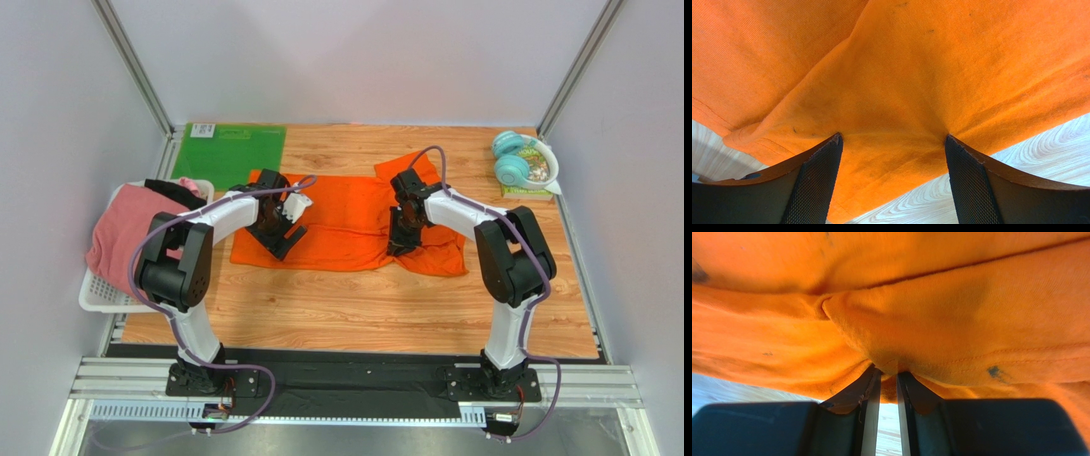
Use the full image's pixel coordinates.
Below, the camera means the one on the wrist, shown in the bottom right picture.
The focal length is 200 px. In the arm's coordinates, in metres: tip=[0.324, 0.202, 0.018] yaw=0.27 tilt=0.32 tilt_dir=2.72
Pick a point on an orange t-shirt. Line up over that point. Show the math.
Orange t-shirt: at (925, 325)
Spot straight below the gripper: (887, 366)
Offset right in the picture ≈ 0.025 m
Offset up in the picture ≈ 0.040 m
Picture right, in the arm's axes = (cos(yaw), sin(yaw)) = (cos(0.27), sin(0.27)) = (0.964, 0.267)
Picture up, in the arm's axes = (-sin(yaw), cos(yaw)) = (-0.267, 0.964)
Move = offset right × picture right + offset up × picture up = 0.025 × (0.964, 0.267) + 0.040 × (-0.267, 0.964) = (0.013, 0.045) m
Goal = tip + move = (0.324, 0.202) + (0.013, 0.045) = (0.337, 0.247) m
Length of the move = √(0.013² + 0.045²) = 0.047 m
Already lined up (within 0.02 m)? 0.047 ≥ 0.02, so no
